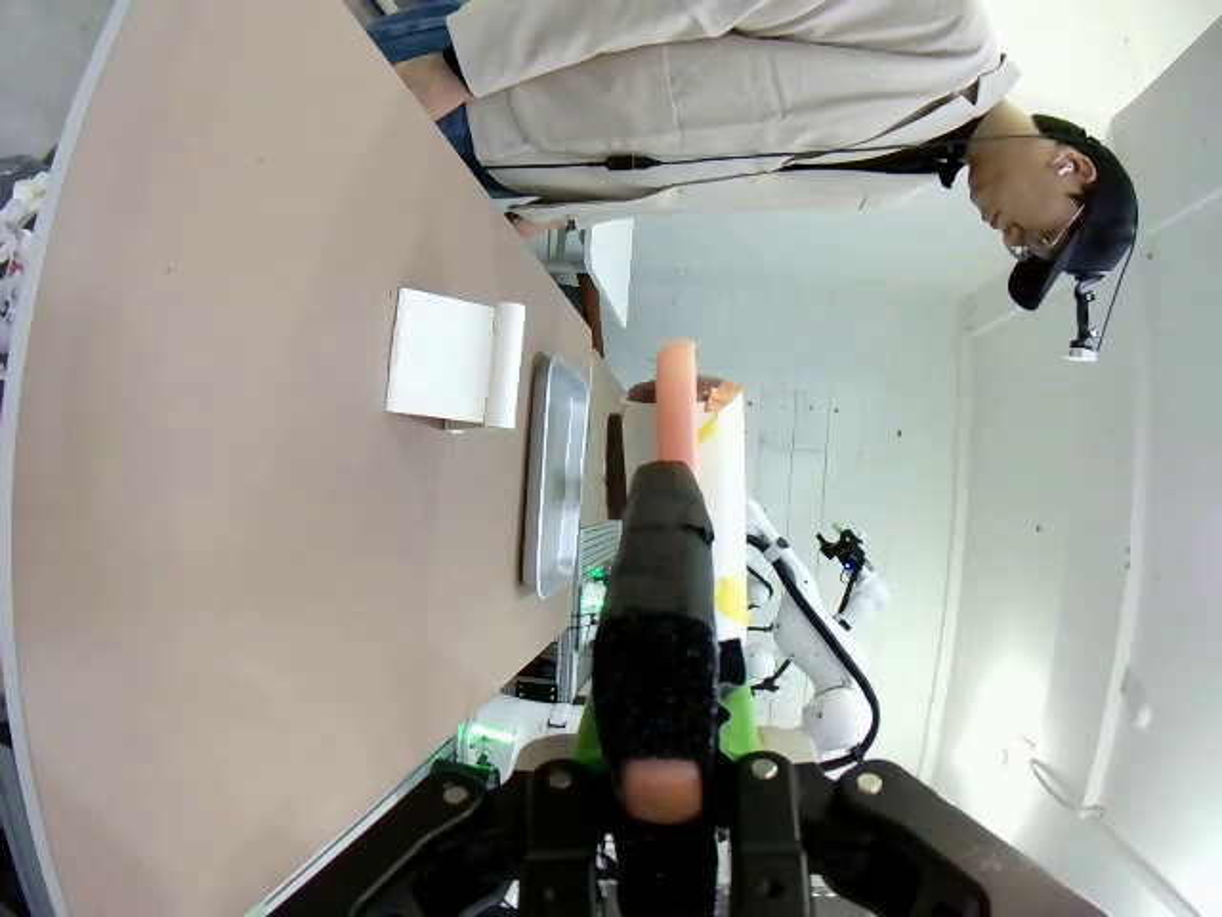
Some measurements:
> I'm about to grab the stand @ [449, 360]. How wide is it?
About 4.2 in across.
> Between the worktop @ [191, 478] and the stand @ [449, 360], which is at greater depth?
The more distant is the stand.
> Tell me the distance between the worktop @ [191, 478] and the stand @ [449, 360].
Straight line: 10.8 in.
